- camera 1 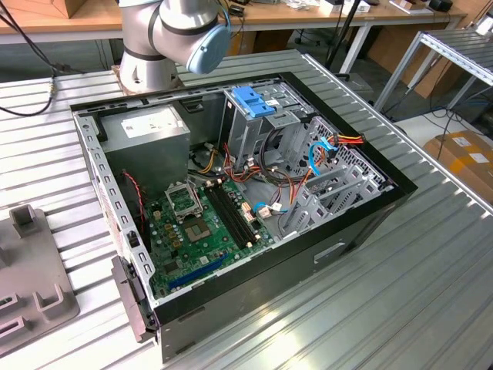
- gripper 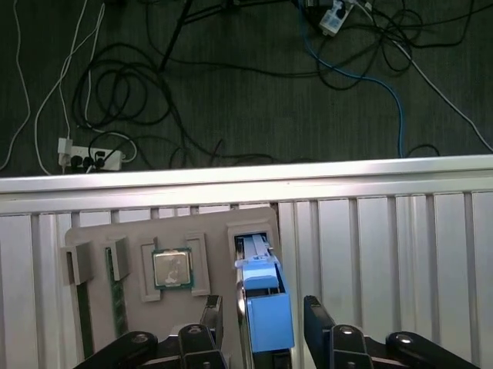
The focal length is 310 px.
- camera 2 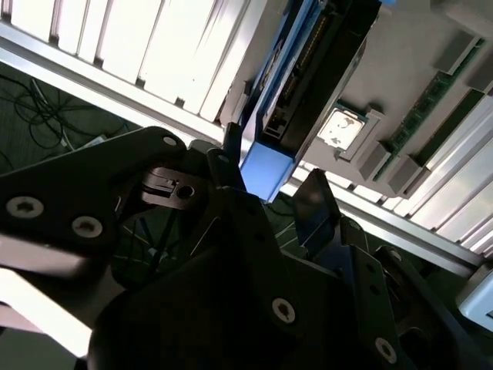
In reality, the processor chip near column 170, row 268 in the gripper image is 0.036 meters wide.
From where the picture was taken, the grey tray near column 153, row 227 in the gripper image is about 0.297 meters away.
